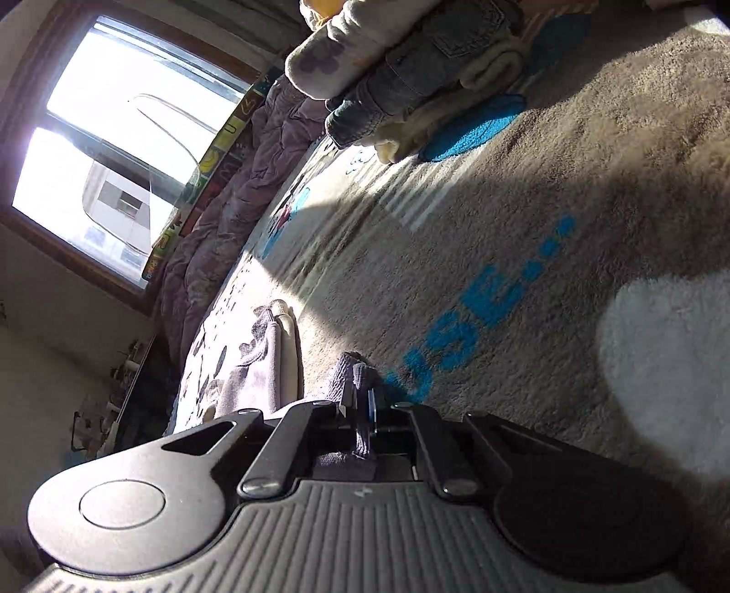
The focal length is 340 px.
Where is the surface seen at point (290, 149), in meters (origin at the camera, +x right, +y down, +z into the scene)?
(-0.293, -0.659, 1.292)

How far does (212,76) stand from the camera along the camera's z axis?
1361 millimetres

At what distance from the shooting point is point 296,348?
0.297m

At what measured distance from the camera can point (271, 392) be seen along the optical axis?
24.6 centimetres

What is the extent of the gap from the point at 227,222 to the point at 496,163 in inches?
56.21

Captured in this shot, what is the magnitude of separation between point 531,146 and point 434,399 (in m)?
0.149

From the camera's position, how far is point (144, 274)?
5.437ft

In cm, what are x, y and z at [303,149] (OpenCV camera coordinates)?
(-23.4, -64.2, 126.6)

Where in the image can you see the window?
(119,151)

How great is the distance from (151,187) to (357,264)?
1806 mm

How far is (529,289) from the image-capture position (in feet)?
0.415

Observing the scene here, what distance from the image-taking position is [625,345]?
0.273ft

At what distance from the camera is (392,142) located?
0.313 meters

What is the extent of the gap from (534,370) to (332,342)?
16.3 centimetres

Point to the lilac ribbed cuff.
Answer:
[354, 370]

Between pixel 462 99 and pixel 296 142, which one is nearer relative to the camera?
pixel 462 99

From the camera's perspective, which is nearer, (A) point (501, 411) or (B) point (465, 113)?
(A) point (501, 411)

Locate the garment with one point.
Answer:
(265, 365)

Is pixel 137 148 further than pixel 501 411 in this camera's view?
Yes

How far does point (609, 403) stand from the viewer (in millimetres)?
81
